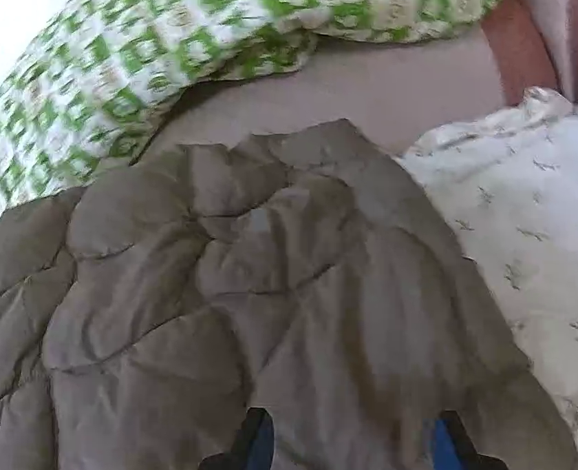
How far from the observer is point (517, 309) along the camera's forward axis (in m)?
0.227

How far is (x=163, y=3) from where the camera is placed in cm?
36.2

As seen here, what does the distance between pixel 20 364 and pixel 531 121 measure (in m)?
0.504

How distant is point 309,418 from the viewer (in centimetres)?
14.0

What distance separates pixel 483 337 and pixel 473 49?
406 millimetres

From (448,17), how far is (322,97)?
164 mm

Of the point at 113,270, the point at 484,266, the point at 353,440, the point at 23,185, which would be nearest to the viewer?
the point at 353,440

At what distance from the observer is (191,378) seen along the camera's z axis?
6.24 inches

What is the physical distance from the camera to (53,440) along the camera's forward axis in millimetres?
154

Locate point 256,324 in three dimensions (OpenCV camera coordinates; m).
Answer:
(-0.014, 0.037, 0.177)

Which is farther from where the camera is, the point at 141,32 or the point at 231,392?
the point at 141,32

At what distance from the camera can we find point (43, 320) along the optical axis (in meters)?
0.208

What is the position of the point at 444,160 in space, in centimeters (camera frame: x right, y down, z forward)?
(15.8, -8.1, 41.8)

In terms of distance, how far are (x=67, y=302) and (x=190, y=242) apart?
3.08 inches

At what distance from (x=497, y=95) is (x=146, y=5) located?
1.312 ft

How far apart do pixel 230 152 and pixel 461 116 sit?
0.292m

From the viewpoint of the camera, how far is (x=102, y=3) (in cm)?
38.8

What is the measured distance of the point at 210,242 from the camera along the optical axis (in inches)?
9.14

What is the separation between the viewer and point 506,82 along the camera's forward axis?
438 millimetres

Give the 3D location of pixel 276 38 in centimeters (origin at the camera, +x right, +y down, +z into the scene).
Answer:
(-1.9, -20.1, 40.2)

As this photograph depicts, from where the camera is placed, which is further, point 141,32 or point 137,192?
point 141,32

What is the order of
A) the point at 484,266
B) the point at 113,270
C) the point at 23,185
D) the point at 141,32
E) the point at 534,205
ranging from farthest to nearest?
the point at 23,185 > the point at 141,32 > the point at 534,205 > the point at 484,266 > the point at 113,270

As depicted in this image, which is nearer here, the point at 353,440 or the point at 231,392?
the point at 353,440
